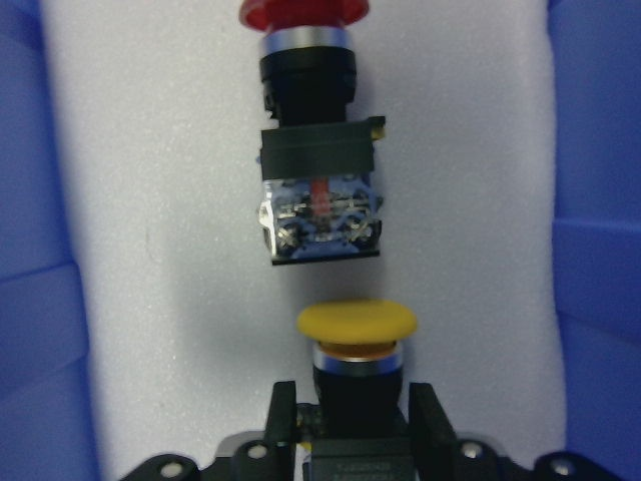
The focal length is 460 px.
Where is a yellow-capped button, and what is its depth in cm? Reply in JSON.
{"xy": [356, 323], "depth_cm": 14.5}
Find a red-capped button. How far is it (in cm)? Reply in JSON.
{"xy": [318, 191], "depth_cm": 13.3}
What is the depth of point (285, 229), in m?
0.135
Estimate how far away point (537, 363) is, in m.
0.171
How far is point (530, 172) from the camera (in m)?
0.164
